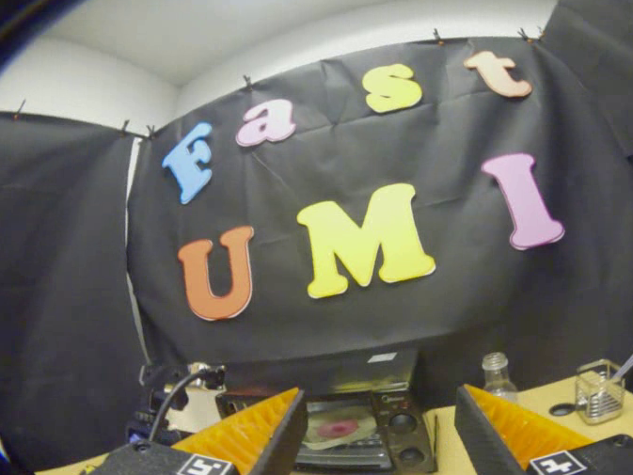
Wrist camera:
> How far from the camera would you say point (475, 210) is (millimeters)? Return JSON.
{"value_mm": 719}
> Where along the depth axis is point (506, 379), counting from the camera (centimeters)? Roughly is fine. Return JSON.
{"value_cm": 35}
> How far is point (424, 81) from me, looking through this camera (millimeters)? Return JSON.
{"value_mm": 874}
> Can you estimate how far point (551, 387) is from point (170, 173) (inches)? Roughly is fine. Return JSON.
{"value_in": 57}
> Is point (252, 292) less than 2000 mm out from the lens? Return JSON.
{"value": true}
